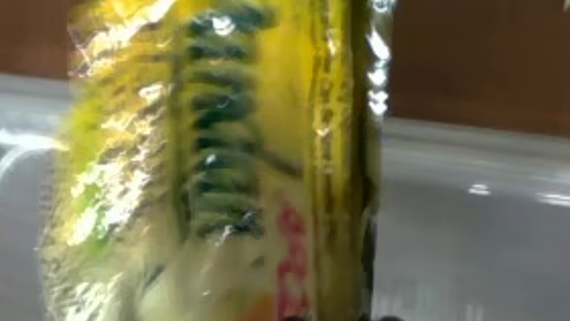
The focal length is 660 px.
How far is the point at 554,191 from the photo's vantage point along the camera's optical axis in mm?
220

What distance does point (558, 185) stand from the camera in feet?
0.721

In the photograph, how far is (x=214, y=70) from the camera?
0.099 meters

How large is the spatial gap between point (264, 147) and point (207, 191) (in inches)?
0.49

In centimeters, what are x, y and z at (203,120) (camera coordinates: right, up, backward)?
(-1.2, 0.6, -10.2)

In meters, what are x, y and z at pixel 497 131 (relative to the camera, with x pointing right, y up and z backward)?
(0.076, 0.010, -0.228)

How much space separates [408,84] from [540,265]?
0.256 ft

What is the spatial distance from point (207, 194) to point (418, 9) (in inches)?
6.39

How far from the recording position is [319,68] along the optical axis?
9.2cm

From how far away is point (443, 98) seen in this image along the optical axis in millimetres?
235

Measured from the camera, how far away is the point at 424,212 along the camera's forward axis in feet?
0.762

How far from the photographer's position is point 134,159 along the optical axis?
10.6 cm

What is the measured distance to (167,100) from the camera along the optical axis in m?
0.103

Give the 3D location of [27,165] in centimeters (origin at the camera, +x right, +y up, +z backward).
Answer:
(-10.7, -0.2, -28.3)

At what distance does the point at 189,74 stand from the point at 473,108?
15.5 cm

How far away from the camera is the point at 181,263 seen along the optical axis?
10.7 centimetres

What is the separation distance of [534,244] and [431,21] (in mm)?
88
